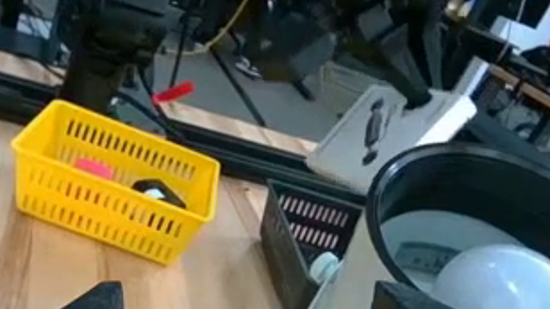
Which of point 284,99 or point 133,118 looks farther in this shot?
point 284,99

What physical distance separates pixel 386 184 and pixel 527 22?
4139 millimetres

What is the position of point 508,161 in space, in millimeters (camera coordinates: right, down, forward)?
(101, 4, 268)

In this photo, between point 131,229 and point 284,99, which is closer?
point 131,229

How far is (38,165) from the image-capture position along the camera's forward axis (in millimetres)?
391

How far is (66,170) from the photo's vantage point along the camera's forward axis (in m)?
0.393

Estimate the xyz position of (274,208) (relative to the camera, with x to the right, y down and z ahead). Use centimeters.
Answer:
(-0.2, 4.7, 50.7)

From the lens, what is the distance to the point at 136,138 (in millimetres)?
497

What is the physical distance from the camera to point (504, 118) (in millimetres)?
3997

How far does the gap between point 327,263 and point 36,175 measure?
221mm

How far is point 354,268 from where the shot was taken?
241mm

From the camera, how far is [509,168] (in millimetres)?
268

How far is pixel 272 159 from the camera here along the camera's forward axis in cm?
69.9

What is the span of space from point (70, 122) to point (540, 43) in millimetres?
4291

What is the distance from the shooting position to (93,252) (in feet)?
1.344

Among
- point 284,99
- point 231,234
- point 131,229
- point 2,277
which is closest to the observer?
point 2,277

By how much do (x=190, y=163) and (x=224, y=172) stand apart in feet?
0.429

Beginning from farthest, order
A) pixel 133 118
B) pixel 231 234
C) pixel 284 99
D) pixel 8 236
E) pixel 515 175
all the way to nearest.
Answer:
1. pixel 284 99
2. pixel 133 118
3. pixel 231 234
4. pixel 8 236
5. pixel 515 175

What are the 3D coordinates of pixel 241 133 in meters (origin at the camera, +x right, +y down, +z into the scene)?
(-0.045, -0.027, 0.755)

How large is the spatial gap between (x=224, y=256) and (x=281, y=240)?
0.167ft

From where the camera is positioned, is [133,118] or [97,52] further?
[133,118]

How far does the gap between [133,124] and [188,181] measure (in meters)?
0.106

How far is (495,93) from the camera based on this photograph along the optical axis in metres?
3.983
